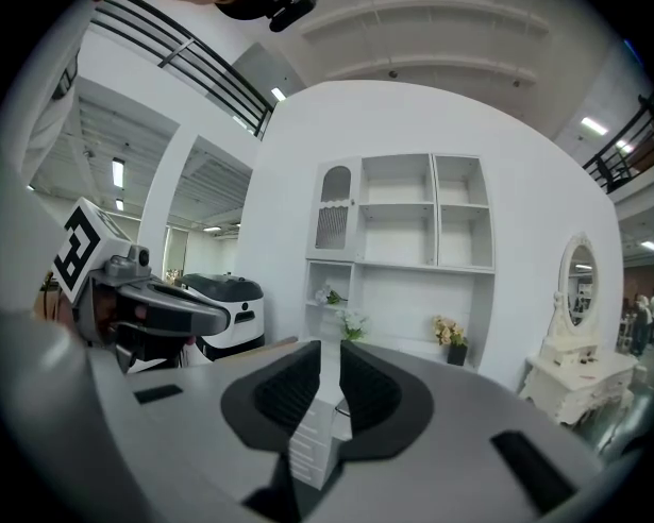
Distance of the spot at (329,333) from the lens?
The camera is separated from the spot at (329,333) by 108.1 cm.

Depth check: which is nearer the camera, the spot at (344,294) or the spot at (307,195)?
Looking at the spot at (344,294) and the spot at (307,195), the camera sits closer to the spot at (344,294).

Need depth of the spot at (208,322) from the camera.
The image puts the spot at (208,322) at a depth of 12.5 cm.

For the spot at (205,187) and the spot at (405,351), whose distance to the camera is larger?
Given the spot at (205,187) and the spot at (405,351), the farther one from the lens is the spot at (205,187).

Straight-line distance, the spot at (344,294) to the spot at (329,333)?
The distance separating the spot at (344,294) and the spot at (329,333) is roughly 29.8 cm.

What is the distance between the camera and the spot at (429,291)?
The distance between the lens and the spot at (429,291) is 86.1 cm.

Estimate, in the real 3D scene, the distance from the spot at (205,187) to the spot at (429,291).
The spot at (429,291) lies at a distance from the spot at (205,187) of about 389.6 cm.

